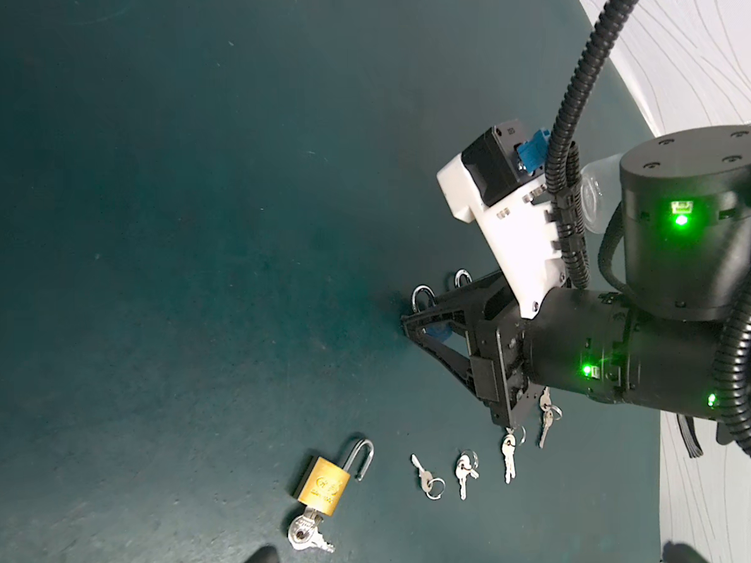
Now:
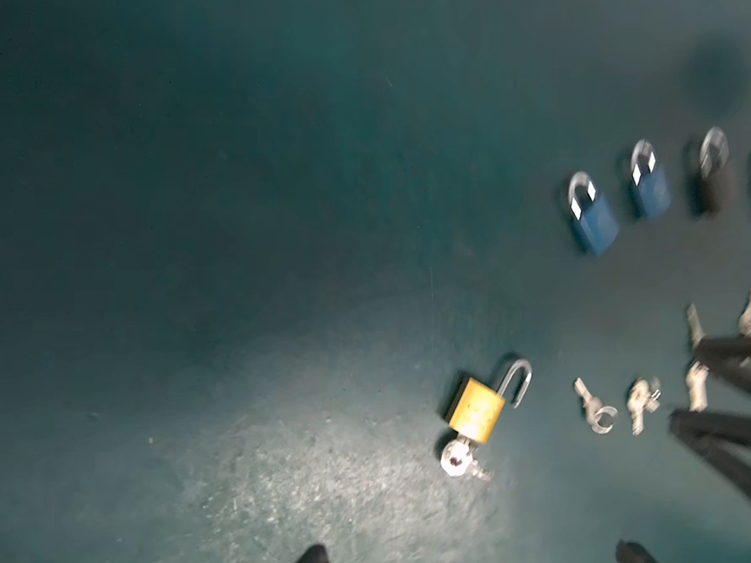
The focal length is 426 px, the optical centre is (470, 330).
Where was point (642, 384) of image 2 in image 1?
[465, 457]
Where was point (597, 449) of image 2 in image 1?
[430, 515]
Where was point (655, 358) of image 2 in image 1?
[475, 434]
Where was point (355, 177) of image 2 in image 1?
[225, 282]
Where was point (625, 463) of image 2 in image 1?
[453, 526]
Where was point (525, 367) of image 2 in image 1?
[368, 445]
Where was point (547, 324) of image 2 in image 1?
[388, 407]
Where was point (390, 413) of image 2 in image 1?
[240, 492]
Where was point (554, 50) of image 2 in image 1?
[398, 197]
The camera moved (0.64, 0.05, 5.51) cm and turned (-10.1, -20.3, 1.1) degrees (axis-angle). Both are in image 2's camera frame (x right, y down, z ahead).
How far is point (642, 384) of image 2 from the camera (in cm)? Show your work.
Same point in image 1: (465, 457)
Lens distortion: small, but non-square pixels can throw off triangulation
Estimated depth ≈ 28.7 cm
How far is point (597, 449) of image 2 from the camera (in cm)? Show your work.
Same point in image 1: (430, 515)
Lens distortion: small, but non-square pixels can throw off triangulation
Estimated depth ≈ 27.5 cm
